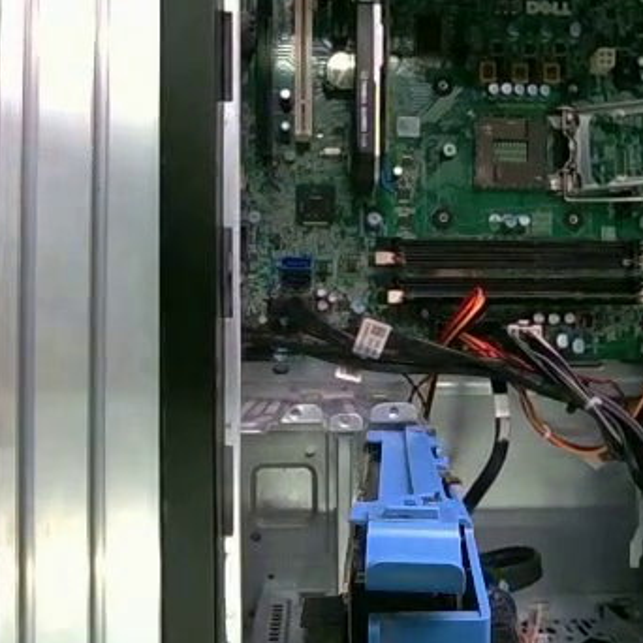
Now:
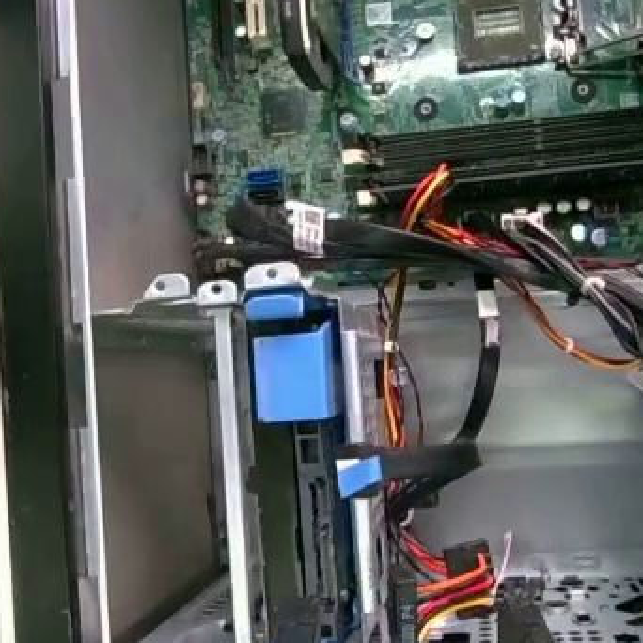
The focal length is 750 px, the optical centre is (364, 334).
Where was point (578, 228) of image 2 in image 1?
[562, 336]
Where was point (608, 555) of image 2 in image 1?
[555, 599]
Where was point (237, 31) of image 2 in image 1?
[282, 123]
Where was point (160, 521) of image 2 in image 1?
hidden
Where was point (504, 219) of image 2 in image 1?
[512, 329]
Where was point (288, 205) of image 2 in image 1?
[318, 292]
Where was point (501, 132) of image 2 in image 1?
[506, 249]
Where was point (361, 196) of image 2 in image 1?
[391, 295]
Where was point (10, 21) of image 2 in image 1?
[185, 174]
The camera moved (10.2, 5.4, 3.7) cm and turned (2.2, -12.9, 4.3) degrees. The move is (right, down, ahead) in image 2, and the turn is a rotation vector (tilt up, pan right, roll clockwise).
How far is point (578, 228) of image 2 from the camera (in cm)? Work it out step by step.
Match in image 1: (562, 336)
Lens distortion: small
Without the rotation = (562, 336) rotated by (-2.2, 12.9, -4.3) degrees = (758, 343)
Disparity in x = 758 − 578 = 180 px
Pixels from centre = 758 − 364 = 394 px
Depth = (focal length × move right − pixels from centre × move ahead) / disparity = (750 × 10.2 − 394 × 3.7) / 180 = (7650 − 1457.8) / 180 = 6192.2 / 180 = 34.4 cm
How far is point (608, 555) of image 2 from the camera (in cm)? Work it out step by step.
Match in image 1: (555, 599)
Lens distortion: small
Without the rotation = (555, 599) rotated by (-2.2, 12.9, -4.3) degrees = (777, 635)
Disparity in x = 777 − 608 = 169 px
Pixels from centre = 777 − 364 = 413 px
Depth = (focal length × move right − pixels from centre × move ahead) / disparity = (750 × 10.2 − 413 × 3.7) / 169 = (7650 − 1528.1) / 169 = 6121.9 / 169 = 36.2 cm
